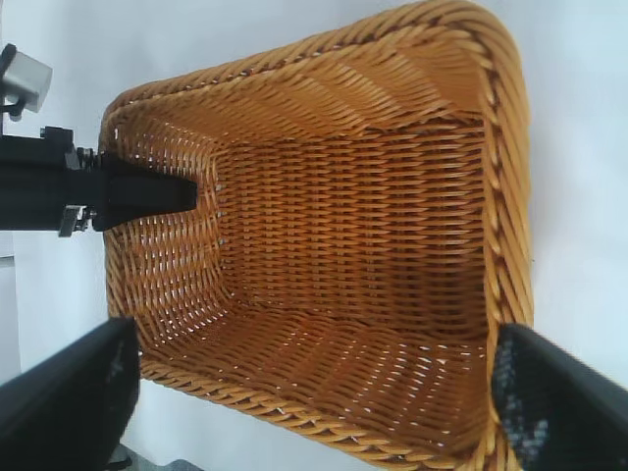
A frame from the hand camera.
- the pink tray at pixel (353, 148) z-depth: Not visible
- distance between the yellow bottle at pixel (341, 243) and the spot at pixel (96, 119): Not in the image
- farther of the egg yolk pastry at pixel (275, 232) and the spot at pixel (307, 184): No egg yolk pastry in this image
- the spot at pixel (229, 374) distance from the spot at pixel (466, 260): 15.2 centimeters
